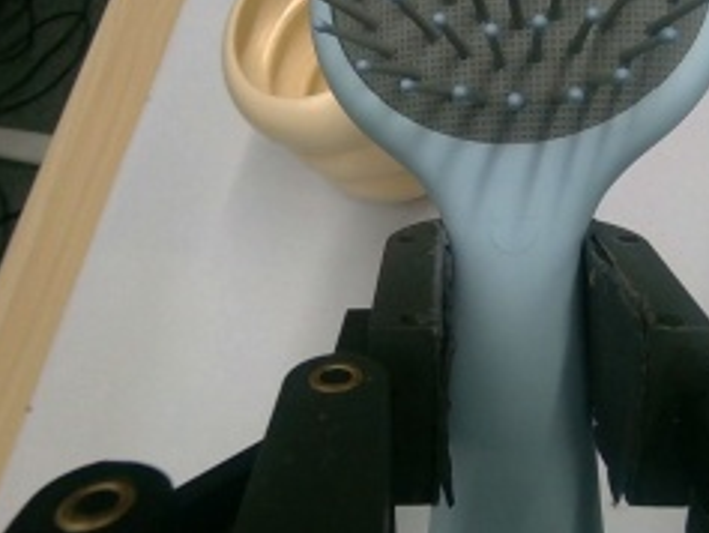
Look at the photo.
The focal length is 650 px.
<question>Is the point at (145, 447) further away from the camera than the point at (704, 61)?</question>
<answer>yes</answer>
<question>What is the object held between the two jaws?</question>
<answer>A hairbrush</answer>
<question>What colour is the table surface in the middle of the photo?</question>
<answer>White</answer>
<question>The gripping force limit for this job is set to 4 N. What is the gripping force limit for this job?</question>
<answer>The gripping force limit is 4 N.</answer>
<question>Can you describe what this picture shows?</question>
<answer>A black gripper holds a light blue hairbrush by its handle above a white surface, with a cream-coloured round container behind it.</answer>
